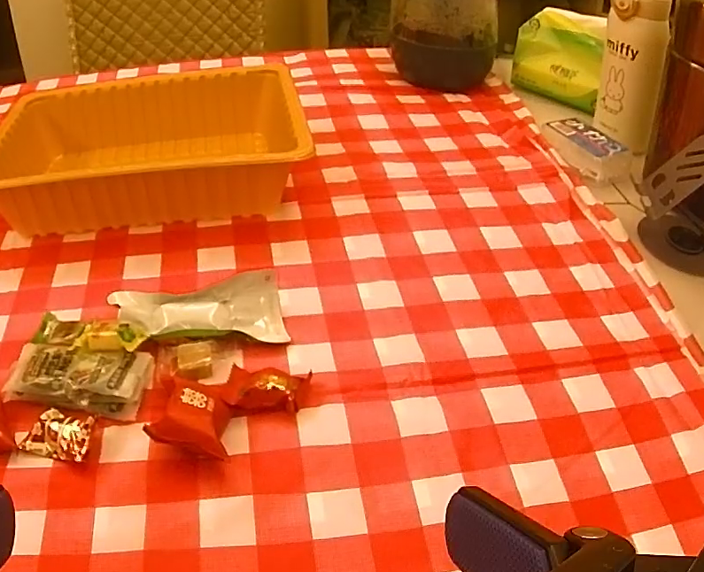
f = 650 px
Q1. Give the depth of pixel (383, 413) relative to the camera.
A1. The distance from the camera to pixel (383, 413) is 376 millimeters.

Q2. Say the depth of pixel (279, 34).
A2. The distance between the lens and pixel (279, 34) is 1587 millimeters.

Q3. How far back from the lens is pixel (273, 525)?
A3. The estimated depth of pixel (273, 525) from the camera is 315 millimeters.

Q4. How long would a straight line from pixel (273, 525) to pixel (332, 316) be?
A4. The distance of pixel (273, 525) from pixel (332, 316) is about 163 millimeters.

